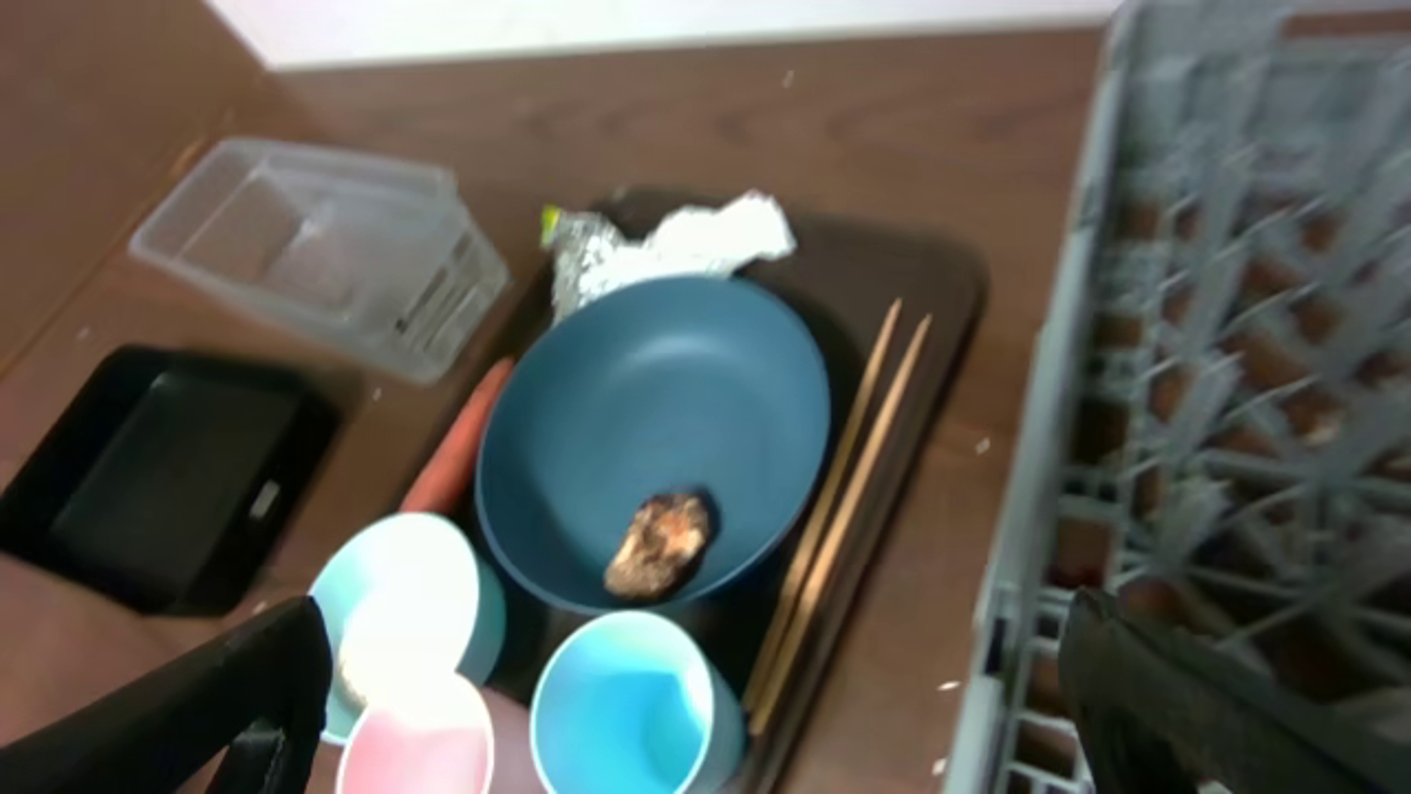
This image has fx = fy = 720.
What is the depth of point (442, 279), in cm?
49.6
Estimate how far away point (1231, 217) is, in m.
0.37
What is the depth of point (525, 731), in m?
0.31
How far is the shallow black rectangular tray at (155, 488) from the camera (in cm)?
54.0
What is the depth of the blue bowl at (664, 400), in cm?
40.9
